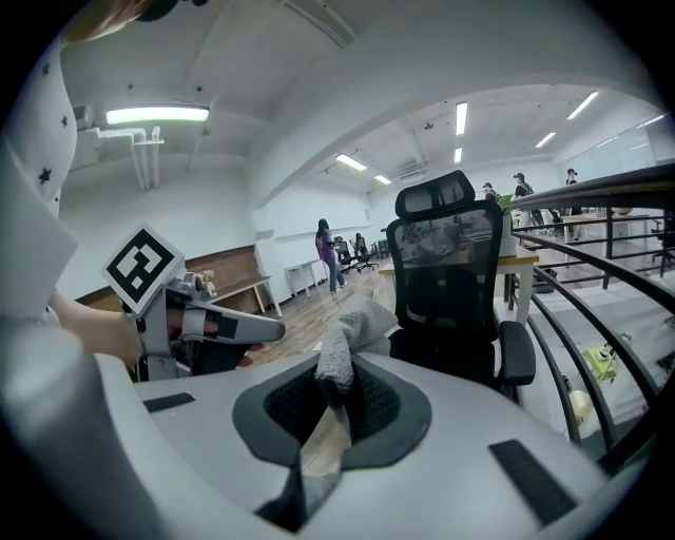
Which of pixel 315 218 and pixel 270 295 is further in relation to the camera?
pixel 315 218

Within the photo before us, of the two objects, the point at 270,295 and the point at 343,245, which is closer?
the point at 270,295

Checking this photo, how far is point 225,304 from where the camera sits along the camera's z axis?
248.7 cm

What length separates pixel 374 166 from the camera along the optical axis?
451.3 cm

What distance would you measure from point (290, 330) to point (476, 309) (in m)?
2.071

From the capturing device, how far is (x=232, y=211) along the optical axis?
2562mm

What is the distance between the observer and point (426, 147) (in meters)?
3.626

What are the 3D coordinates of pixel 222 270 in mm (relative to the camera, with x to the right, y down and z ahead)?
(-2148, -35, 2503)

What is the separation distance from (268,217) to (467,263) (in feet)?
11.236

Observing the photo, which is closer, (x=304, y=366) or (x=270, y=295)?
(x=304, y=366)

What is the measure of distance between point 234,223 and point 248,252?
636 millimetres

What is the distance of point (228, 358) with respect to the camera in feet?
0.442

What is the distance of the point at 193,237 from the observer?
2041 mm

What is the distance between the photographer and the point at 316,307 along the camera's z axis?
106.80 inches

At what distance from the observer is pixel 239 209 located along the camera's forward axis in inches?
105.22

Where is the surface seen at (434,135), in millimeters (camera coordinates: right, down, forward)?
(2446, -3576, 3015)

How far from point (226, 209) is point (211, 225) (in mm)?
417
